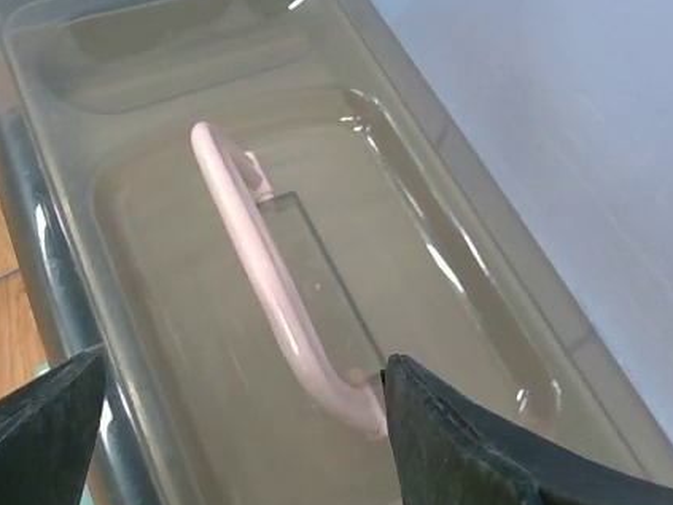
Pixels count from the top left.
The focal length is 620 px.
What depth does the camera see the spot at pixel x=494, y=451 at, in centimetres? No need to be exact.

roughly 9 centimetres

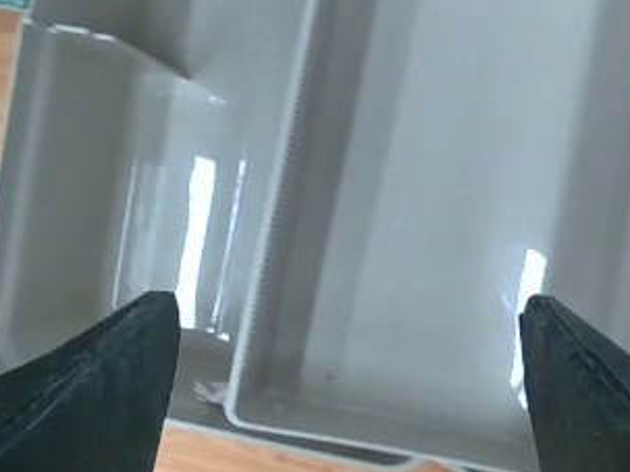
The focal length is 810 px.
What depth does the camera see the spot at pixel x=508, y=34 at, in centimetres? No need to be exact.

roughly 31 centimetres

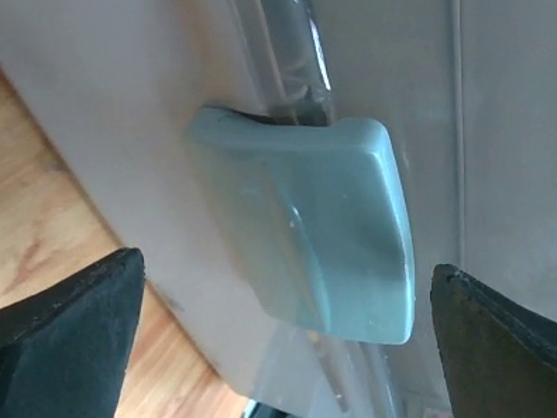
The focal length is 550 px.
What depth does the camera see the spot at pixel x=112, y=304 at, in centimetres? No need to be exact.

roughly 12 centimetres

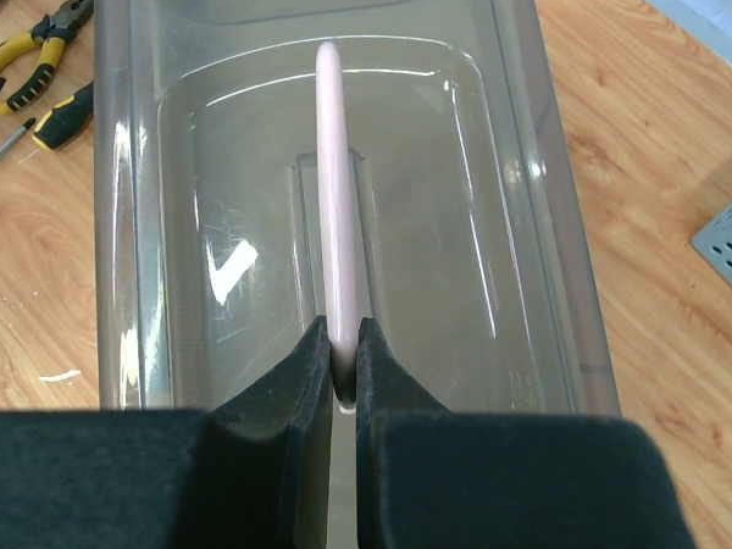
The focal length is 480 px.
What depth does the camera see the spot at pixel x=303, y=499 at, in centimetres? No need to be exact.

roughly 6 centimetres

